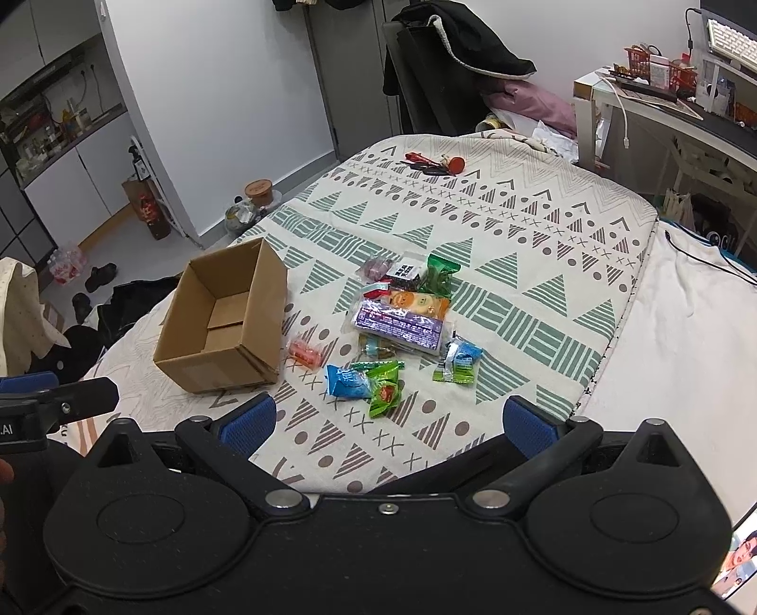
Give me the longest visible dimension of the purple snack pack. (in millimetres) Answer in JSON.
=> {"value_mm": 104}
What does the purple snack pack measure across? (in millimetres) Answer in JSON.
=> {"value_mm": 41}
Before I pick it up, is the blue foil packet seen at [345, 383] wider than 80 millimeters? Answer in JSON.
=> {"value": false}
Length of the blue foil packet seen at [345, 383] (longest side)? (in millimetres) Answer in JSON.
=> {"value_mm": 48}
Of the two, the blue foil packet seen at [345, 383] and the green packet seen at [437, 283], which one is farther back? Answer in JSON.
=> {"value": "green packet"}
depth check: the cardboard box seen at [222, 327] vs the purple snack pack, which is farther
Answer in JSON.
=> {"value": "cardboard box"}
